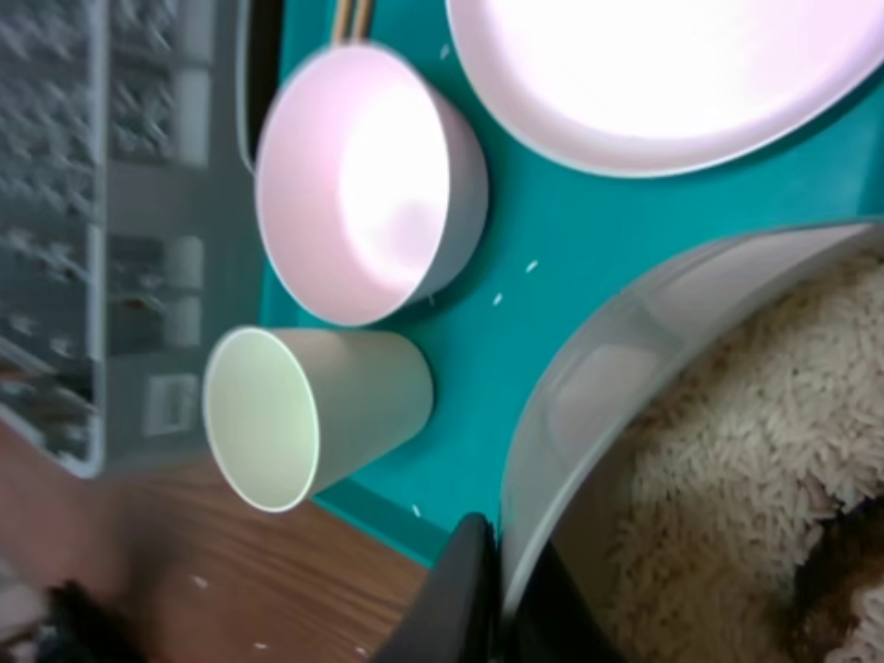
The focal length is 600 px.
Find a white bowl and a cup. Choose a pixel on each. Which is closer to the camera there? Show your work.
White bowl: pixel (369, 153), depth: about 29.6 cm
Cup: pixel (315, 393), depth: about 23.2 cm
Compare the depths: 23.2 < 29.6
Closer: cup
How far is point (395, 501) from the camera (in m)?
0.328
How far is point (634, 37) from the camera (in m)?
0.225
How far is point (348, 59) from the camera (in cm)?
26.0
